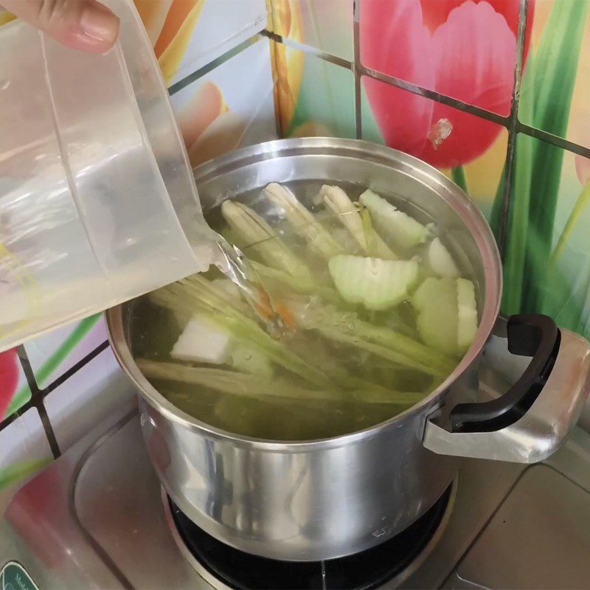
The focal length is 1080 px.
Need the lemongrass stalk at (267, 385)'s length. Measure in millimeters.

approximately 169 millimetres

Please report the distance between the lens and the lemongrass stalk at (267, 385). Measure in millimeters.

approximately 649 millimetres

